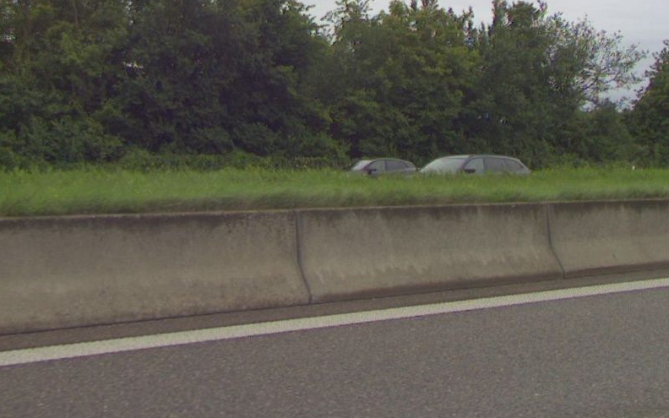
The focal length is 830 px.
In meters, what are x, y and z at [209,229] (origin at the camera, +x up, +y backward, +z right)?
(-0.17, -7.11, -1.08)

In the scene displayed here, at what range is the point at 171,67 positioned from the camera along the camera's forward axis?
40398 mm

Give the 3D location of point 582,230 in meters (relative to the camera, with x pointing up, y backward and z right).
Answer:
(-0.21, -10.38, 2.85)

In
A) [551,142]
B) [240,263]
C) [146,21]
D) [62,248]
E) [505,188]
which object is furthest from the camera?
[551,142]

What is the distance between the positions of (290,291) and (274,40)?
39.4m

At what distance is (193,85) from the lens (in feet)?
135

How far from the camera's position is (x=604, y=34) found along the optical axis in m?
63.3

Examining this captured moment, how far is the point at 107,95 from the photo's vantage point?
126ft

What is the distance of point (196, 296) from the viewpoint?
22.5 feet

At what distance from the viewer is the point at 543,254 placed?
9728 mm

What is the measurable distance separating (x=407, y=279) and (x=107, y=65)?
111 ft

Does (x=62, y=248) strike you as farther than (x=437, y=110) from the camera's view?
No

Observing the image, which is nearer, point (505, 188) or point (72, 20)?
point (505, 188)

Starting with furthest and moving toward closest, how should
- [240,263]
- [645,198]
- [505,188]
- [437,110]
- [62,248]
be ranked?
[437,110] → [645,198] → [505,188] → [240,263] → [62,248]

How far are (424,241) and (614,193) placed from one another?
3.33m

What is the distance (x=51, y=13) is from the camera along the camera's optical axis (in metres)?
38.7

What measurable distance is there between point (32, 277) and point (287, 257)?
2396mm

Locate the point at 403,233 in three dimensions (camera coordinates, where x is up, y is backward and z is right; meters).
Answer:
(-0.22, -8.58, 0.66)

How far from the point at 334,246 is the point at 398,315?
1128mm

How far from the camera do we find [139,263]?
6693 millimetres

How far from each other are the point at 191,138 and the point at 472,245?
33.1 metres

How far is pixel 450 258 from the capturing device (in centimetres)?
882

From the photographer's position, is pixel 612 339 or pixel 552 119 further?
pixel 552 119
